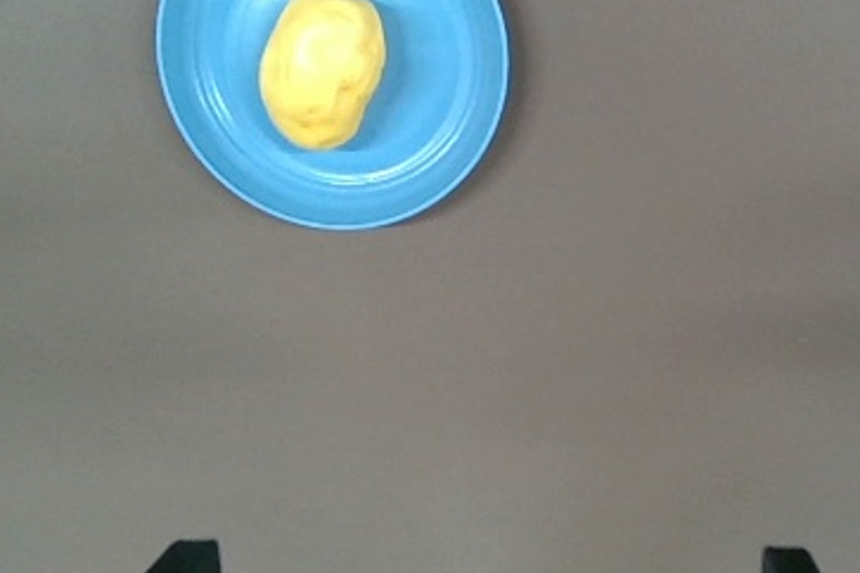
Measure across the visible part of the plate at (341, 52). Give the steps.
Real size ≈ 20.3 cm
Endpoints: (157, 52), (508, 52)
Size in pixels = 508 − 157 = 351 px
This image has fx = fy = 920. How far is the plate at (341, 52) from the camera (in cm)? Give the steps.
Depth = focal length × real size / size in pixels = 920 × 20.3 / 351 = 53.2 cm
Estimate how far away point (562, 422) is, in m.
0.609
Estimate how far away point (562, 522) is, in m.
0.629
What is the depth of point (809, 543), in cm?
63.2
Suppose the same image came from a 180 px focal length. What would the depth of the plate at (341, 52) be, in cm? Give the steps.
Depth = focal length × real size / size in pixels = 180 × 20.3 / 351 = 10.4 cm
